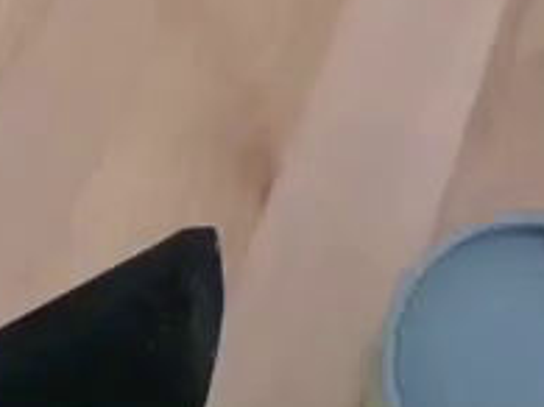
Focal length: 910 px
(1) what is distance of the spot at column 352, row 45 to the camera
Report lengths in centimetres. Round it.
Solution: Around 26 centimetres.
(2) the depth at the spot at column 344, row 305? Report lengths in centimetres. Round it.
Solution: Around 24 centimetres.
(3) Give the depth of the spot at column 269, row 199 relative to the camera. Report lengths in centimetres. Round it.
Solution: Around 25 centimetres.
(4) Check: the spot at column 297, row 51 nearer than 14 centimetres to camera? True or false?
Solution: False.
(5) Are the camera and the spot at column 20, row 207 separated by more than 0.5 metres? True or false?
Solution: False.
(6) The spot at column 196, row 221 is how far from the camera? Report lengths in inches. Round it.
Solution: Around 10 inches.
